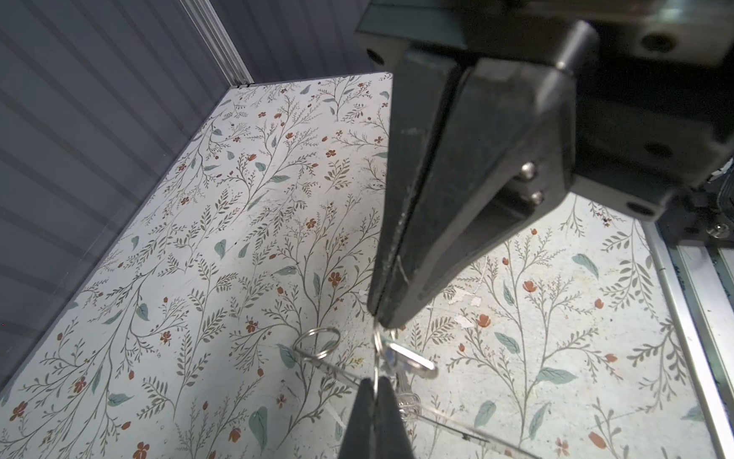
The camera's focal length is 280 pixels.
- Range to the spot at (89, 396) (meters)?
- Roughly 0.329 meters
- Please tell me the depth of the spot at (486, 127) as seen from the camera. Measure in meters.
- Roughly 0.065 meters
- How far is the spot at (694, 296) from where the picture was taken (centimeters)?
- Roughly 24.0 centimeters
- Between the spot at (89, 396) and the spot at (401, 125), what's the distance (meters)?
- Roughly 0.458 meters
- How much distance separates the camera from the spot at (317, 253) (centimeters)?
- Roughly 35.9 centimeters
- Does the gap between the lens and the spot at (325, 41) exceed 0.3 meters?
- Yes
